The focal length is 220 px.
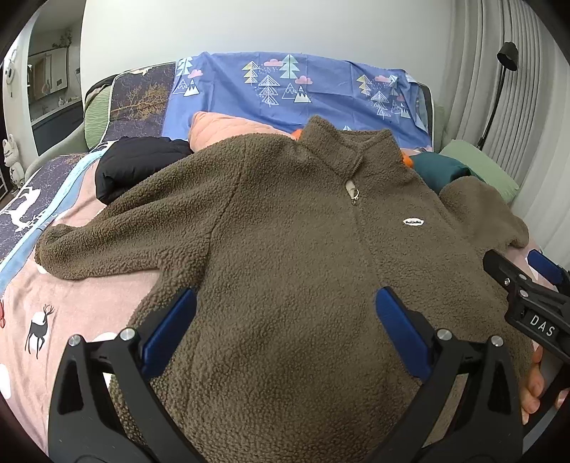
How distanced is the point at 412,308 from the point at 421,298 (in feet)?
0.078

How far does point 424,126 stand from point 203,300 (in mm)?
1403

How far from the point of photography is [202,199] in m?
0.289

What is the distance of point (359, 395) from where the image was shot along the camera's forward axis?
13.7 centimetres

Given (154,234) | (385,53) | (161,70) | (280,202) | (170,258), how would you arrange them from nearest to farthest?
(170,258), (154,234), (280,202), (161,70), (385,53)

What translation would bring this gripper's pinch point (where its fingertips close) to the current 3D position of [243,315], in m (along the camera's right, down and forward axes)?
(-0.040, 0.052, 0.068)

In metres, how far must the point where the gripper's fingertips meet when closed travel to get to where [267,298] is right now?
0.099

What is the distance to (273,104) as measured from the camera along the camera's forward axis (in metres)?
0.933

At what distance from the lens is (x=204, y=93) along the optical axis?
87.8 centimetres

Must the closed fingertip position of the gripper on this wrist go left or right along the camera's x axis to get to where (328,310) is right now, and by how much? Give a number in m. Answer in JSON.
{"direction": "right", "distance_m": 0.046}

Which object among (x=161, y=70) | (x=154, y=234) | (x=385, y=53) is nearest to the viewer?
(x=154, y=234)

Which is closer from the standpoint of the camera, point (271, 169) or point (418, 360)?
point (418, 360)

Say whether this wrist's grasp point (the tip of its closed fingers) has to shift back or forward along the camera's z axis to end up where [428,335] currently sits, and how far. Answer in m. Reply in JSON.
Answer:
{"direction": "back", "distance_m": 0.066}

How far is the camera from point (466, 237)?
11.86 inches

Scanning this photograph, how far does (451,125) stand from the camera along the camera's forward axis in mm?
1127

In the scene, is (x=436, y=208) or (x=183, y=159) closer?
(x=183, y=159)

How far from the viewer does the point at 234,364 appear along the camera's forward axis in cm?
15.6

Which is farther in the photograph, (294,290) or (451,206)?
(451,206)

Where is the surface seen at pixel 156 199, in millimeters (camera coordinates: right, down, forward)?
(-199, -41, 295)

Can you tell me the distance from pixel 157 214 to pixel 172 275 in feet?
0.377

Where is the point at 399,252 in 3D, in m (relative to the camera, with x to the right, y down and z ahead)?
(0.167, 0.038, 0.288)

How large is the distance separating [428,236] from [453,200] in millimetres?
145

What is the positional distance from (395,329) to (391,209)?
32.6cm

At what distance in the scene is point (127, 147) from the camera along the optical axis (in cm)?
36.1

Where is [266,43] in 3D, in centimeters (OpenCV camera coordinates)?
(-10.4, -100.3, 88.0)

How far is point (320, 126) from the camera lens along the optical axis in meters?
0.371

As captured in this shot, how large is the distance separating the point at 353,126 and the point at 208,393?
115.2cm
